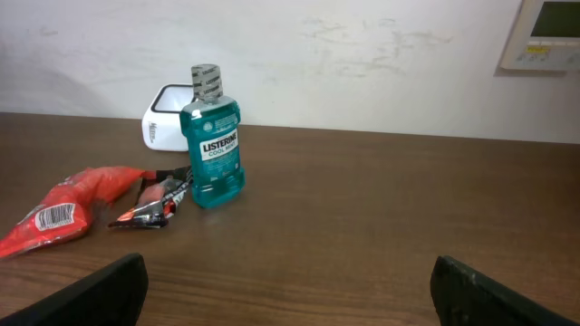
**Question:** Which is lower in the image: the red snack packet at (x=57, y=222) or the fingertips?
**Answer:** the fingertips

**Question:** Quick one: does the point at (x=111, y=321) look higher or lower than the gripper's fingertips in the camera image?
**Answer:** lower

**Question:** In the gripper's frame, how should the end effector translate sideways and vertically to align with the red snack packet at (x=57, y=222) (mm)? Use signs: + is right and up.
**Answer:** [-231, -105]

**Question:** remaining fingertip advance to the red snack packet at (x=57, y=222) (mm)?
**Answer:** 166

